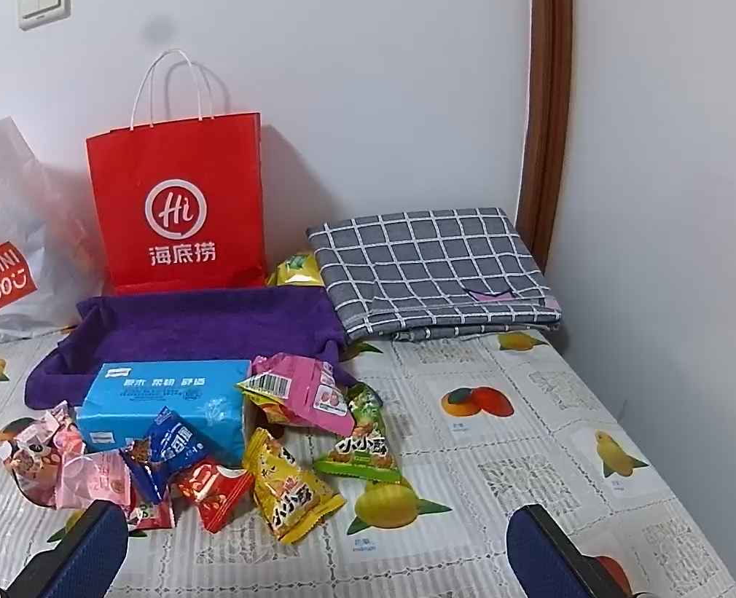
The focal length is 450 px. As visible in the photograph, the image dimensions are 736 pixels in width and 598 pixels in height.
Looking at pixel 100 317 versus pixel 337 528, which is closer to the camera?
pixel 337 528

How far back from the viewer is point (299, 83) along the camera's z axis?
62.2 centimetres

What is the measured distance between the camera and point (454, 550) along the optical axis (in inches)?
11.54

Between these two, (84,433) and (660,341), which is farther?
(660,341)

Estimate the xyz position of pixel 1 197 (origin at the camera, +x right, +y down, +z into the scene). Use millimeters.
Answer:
(-453, -156, 423)

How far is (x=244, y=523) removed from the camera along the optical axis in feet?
1.000

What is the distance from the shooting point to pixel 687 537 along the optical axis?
0.969ft

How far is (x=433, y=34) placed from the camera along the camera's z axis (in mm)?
630

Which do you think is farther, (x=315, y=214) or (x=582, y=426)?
(x=315, y=214)

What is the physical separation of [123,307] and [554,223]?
71.6 cm

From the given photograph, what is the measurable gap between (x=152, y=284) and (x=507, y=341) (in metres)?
0.498

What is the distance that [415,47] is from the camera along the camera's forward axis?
0.634 meters

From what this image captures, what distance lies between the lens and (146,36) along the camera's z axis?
527 millimetres

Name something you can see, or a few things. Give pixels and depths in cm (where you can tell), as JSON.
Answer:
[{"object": "snacks", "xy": [229, 464]}, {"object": "red bag", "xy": [178, 202], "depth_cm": 54.2}, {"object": "blue pack", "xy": [162, 403], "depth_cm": 34.0}]

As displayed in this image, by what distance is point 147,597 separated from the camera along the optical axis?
0.229 m

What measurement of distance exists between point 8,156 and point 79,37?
22.9 centimetres

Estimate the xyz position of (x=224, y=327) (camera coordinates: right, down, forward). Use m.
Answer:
(-0.187, 0.034, 0.566)

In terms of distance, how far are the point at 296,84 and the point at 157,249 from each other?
12.59 inches
